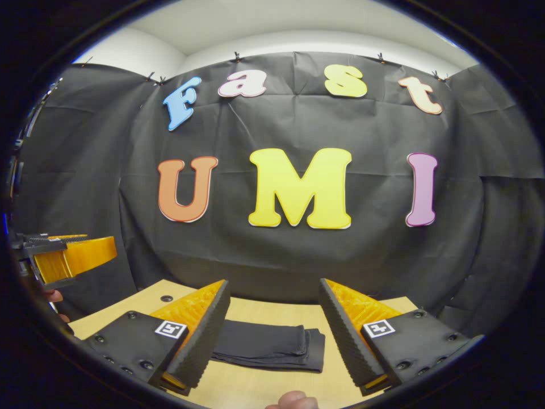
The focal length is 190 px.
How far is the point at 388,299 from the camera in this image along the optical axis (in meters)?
0.541

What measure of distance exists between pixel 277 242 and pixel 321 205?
20.9cm

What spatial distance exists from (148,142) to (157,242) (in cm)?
59.5

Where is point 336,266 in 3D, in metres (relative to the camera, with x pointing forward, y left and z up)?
(0.574, -0.226, -0.246)

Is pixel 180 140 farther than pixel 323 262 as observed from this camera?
Yes

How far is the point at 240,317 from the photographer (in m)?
0.514

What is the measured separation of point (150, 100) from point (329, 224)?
4.156ft

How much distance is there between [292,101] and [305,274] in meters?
0.759

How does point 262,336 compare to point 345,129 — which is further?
point 345,129

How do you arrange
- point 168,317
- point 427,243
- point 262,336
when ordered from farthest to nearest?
point 427,243 → point 262,336 → point 168,317

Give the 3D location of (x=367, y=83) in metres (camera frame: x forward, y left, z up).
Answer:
(0.559, -0.421, 0.621)

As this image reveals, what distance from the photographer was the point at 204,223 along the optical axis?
686mm

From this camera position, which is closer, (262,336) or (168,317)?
(168,317)

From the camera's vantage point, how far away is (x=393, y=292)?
0.534m

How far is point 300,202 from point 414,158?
19.01 inches

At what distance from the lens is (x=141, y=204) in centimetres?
75.0

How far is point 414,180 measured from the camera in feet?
1.649

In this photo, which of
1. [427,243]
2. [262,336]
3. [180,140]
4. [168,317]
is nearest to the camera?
[168,317]

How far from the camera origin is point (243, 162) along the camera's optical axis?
0.659m

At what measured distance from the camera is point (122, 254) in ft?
2.418

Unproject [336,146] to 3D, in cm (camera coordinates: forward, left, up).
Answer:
(58.7, -22.7, 23.3)

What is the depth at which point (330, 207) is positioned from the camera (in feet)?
1.908

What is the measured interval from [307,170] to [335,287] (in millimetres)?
528
